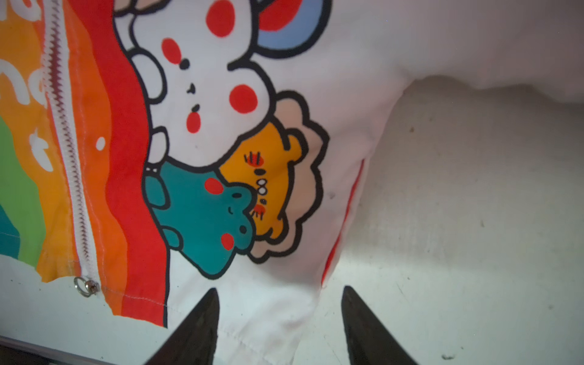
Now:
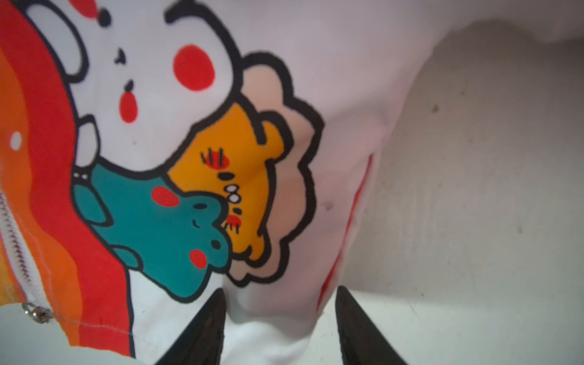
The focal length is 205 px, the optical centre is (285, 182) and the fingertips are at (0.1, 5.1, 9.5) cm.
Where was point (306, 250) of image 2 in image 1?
[314, 228]
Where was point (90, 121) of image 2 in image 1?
[162, 131]
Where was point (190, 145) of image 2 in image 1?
[237, 149]
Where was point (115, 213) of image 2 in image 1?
[173, 198]
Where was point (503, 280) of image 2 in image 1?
[473, 266]
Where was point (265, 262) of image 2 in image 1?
[282, 240]
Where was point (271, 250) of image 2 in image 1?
[288, 229]
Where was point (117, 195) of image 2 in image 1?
[178, 184]
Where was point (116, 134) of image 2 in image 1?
[182, 140]
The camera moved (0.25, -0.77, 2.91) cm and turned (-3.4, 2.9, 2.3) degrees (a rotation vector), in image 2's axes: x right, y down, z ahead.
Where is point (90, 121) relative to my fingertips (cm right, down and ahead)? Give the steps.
Match in image 1: (162, 131)
Lens distortion: small
With the camera's turn undone = (162, 131) rotated by (3.4, -2.9, -2.3) degrees = (143, 121)
Disparity in x = 143 - 90 = 53 px
Pixels from centre = 143 - 285 = -142 px
Depth = (focal length × move right - pixels from centre × move ahead) / disparity = (205 × 0.25 - (-142) × 2.91) / 53 = (51.25 - (-413.22)) / 53 = 464.47 / 53 = 8.8 cm
Right of the camera ≈ -8.4 cm
Down from the camera ≈ -2.4 cm
Offset = (right, down, depth) - fingertips = (-8.4, -2.4, 8.8) - (0.1, 5.1, 9.5) = (-8.5, -7.5, -0.7) cm
Between the fingers? no
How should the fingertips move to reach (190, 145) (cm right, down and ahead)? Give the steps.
Match in image 1: (237, 149)
Lens distortion: small
With the camera's turn undone = (237, 149) rotated by (3.4, -2.9, -2.3) degrees = (224, 138)
Disparity in x = 224 - 190 = 34 px
Pixels from centre = 224 - 285 = -61 px
Depth = (focal length × move right - pixels from centre × move ahead) / disparity = (205 × 0.25 - (-61) × 2.91) / 34 = (51.25 - (-177.51)) / 34 = 228.76 / 34 = 6.7 cm
Right of the camera = (x - centre x) × depth / focal length = (190 - 285) × 6.7 / 205 = -3.1 cm
Down from the camera = (y - centre y) × depth / focal length = (145 - 182) × 6.7 / 205 = -1.2 cm
Offset = (right, down, depth) - fingertips = (-3.1, -1.2, 6.7) - (0.1, 5.1, 9.5) = (-3.2, -6.3, -2.8) cm
Between the fingers? no
